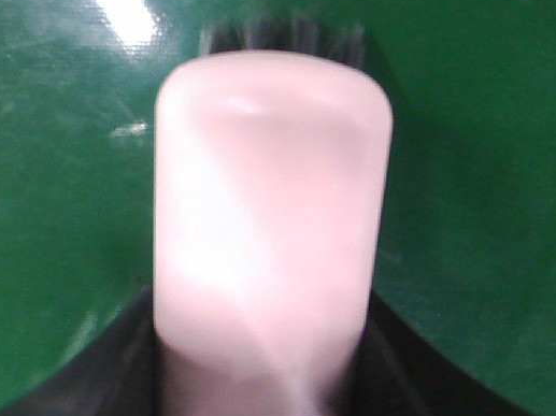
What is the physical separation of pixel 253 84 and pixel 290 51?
0.053m

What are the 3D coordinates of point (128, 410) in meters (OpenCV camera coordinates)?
(-0.026, 0.035, 0.093)

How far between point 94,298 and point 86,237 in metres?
0.021

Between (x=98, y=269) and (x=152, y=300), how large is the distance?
0.052 metres

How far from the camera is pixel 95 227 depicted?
15.3cm

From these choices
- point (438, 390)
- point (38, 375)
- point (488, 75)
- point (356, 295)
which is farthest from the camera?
point (38, 375)

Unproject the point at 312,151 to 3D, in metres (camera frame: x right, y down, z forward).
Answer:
(0.006, -0.009, 0.088)

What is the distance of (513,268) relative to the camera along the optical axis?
15.6 centimetres

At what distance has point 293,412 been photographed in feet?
0.339

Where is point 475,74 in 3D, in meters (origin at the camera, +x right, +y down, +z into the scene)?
(0.050, -0.034, 0.136)

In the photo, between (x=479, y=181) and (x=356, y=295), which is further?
(x=479, y=181)

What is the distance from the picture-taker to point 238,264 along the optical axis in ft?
0.305

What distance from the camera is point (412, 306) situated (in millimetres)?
162

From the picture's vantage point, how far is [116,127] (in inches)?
5.55

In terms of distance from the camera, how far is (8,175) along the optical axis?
0.483ft

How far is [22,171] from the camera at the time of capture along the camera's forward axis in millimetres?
147

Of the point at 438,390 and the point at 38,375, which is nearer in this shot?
the point at 438,390

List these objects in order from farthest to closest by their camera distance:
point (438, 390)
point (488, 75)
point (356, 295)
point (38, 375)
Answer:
point (38, 375) > point (488, 75) > point (356, 295) > point (438, 390)

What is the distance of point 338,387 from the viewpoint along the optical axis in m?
0.105

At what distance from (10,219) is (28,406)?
94mm

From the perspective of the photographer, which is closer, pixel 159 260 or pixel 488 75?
pixel 159 260

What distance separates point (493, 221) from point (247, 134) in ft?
0.305

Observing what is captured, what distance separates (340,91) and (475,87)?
2.52 inches
